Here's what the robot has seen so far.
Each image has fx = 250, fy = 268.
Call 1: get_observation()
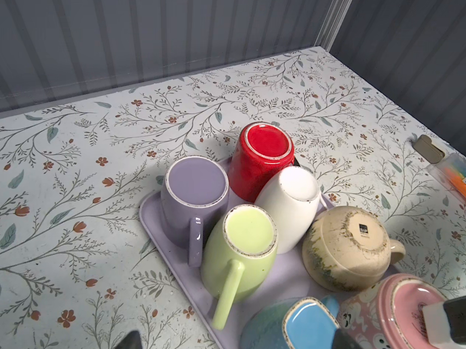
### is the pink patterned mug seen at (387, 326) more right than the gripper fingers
Yep.

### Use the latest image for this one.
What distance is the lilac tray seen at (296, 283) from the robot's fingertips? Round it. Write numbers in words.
Twenty-six centimetres.

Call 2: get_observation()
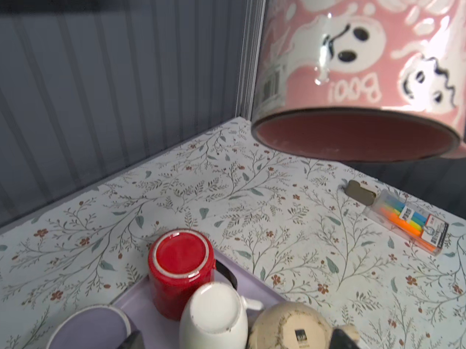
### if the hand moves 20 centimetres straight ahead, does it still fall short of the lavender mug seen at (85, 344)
Nope.

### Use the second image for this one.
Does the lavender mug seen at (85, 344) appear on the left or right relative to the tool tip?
Left.

